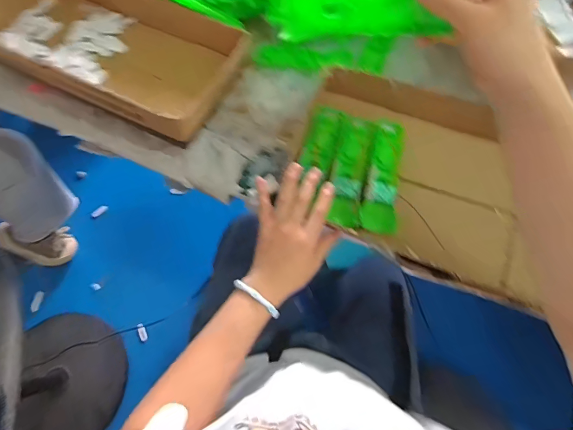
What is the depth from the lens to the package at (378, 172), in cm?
52.3
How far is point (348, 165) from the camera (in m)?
0.511
